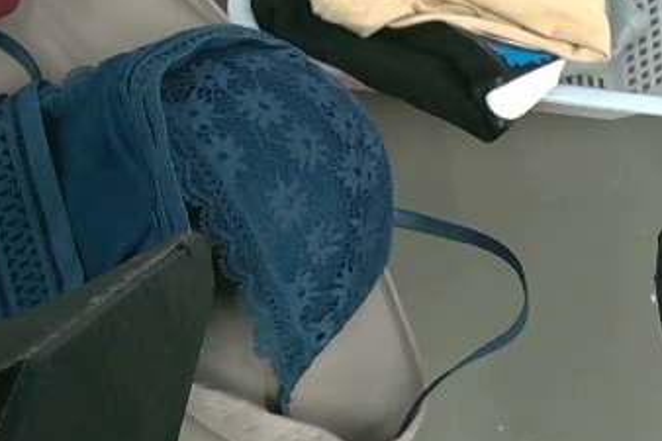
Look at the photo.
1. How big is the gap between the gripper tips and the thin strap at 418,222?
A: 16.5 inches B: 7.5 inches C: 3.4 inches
B
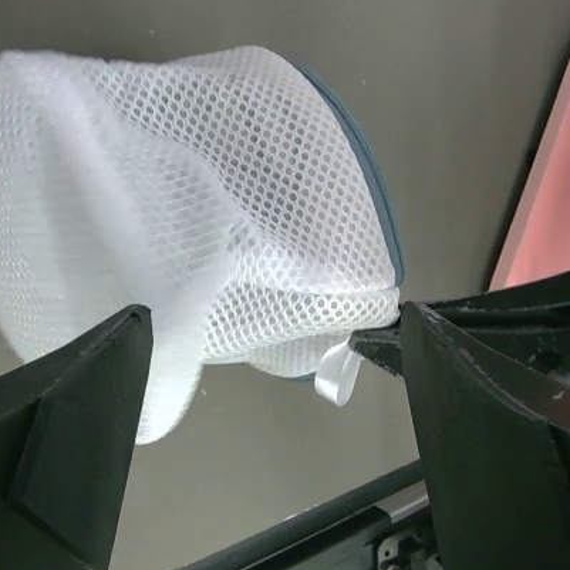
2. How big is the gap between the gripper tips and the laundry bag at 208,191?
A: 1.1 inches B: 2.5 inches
B
